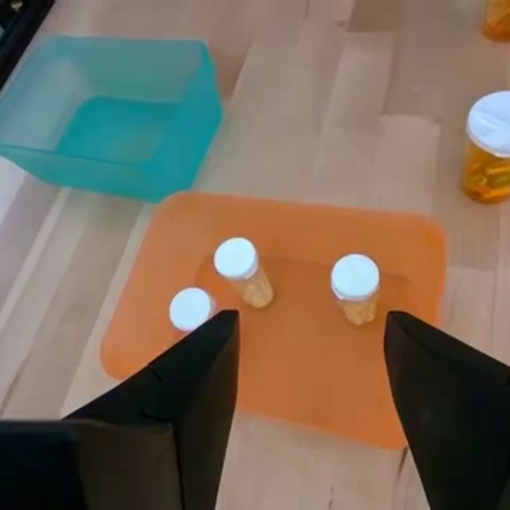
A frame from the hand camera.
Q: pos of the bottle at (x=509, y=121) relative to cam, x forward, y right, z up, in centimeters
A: (27.8, 14.7, 8.5)
